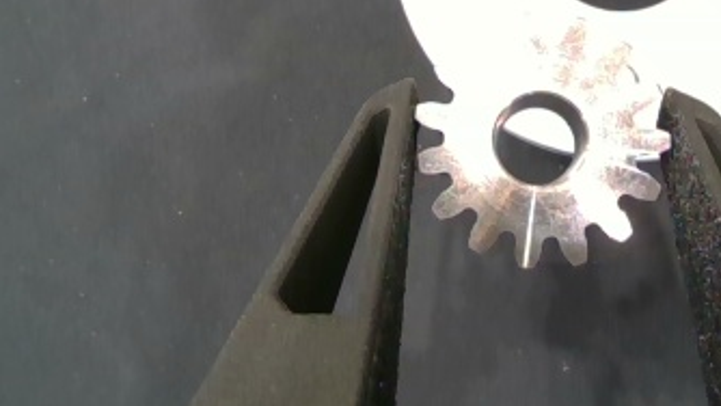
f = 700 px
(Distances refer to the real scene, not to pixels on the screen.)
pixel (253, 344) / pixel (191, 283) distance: 0.152 meters
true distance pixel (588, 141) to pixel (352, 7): 0.127 meters
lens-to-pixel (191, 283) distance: 0.223 meters
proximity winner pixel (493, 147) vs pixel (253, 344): Pixel (253, 344)
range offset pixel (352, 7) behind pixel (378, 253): 0.133 meters
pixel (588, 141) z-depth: 0.108 meters
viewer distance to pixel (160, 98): 0.228 meters
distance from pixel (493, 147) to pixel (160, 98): 0.145 meters
